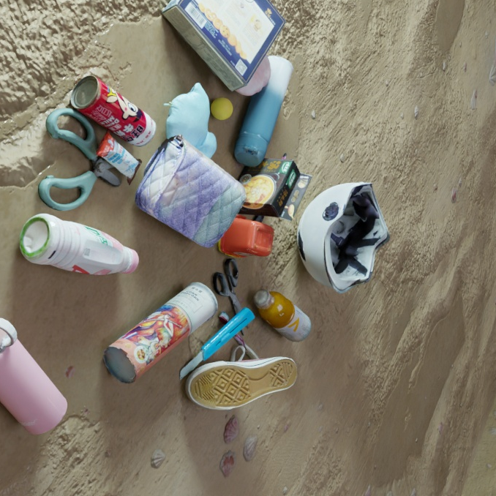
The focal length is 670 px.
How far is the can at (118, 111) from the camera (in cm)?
99.4
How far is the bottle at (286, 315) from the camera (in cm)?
142.1
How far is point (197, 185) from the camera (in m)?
1.090
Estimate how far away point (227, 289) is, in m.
1.319
